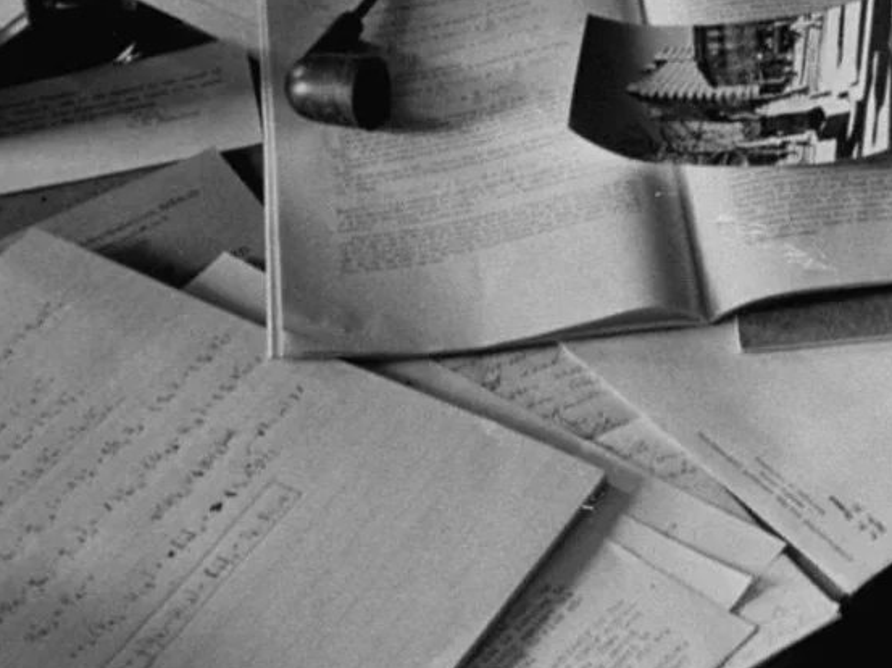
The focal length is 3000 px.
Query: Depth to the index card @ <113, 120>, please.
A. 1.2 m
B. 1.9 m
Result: A
